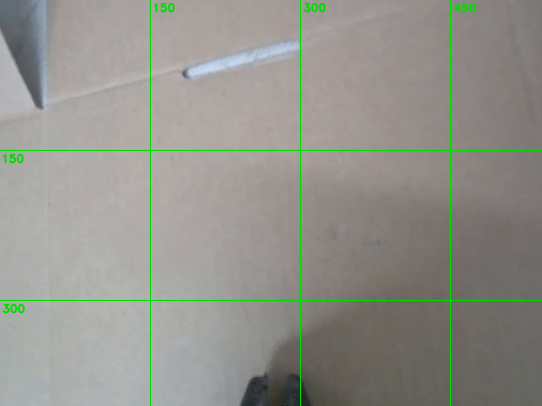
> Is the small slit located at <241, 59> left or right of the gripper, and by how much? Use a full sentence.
To be in line with the small slit located at <241, 59>, the fingertips should slide 0.3 inches to the left.
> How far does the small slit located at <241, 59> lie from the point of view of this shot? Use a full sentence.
From the viewpoint of this photo, the small slit located at <241, 59> is 4.5 inches away.
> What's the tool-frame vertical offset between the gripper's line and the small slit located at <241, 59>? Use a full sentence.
The TCP, moving up or down in the tool frame to center on the small slit located at <241, 59>, needs to go 2.9 inches up.
